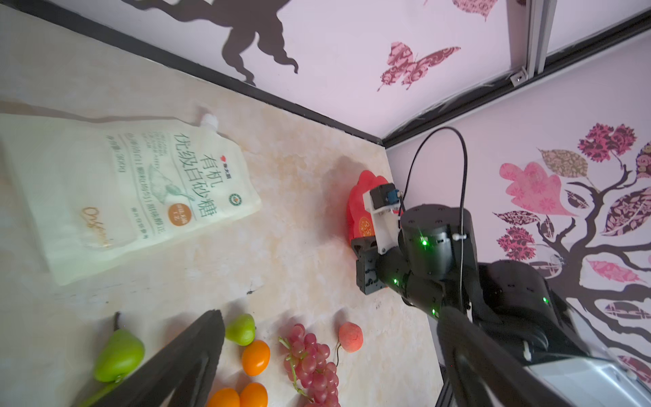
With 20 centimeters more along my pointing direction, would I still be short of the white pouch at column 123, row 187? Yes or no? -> No.
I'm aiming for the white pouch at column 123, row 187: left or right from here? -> It's left for the white pouch at column 123, row 187.
